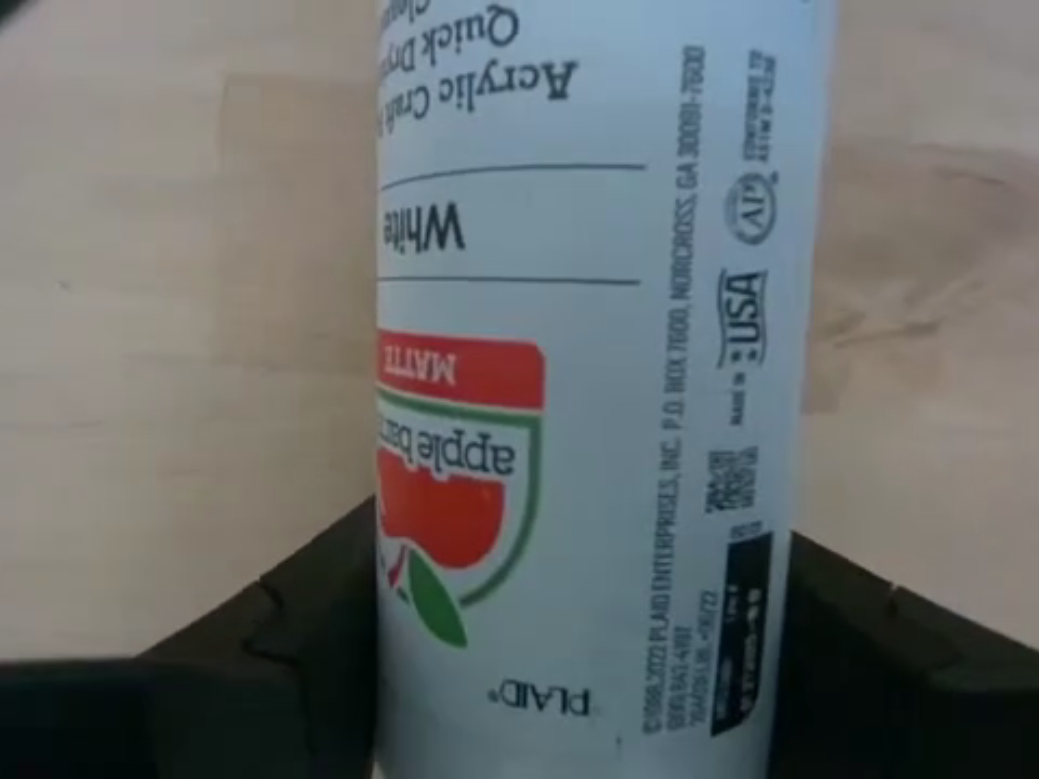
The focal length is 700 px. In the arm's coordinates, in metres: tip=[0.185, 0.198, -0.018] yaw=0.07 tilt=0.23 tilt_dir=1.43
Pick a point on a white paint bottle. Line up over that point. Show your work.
White paint bottle: at (592, 371)
Where the gripper would land: (571, 518)
Offset right in the image ≈ -0.004 m
Offset up in the image ≈ 0.026 m
Image right, in the arm's axes = (cos(yaw), sin(yaw)) = (cos(0.07), sin(0.07)) = (0.998, 0.070)
Image up, in the arm's axes = (-sin(yaw), cos(yaw)) = (-0.070, 0.998)
Move = offset right * image right + offset up * image up = -0.004 * (0.998, 0.070) + 0.026 * (-0.070, 0.998) = (-0.006, 0.026) m
New position = tip + move = (0.185, 0.198) + (-0.006, 0.026) = (0.179, 0.224) m
Length of the move = sqrt((-0.006)^2 + 0.026^2) = 0.027 m
Lined up before the move (within 0.02 m)? 0.027 >= 0.02, so no
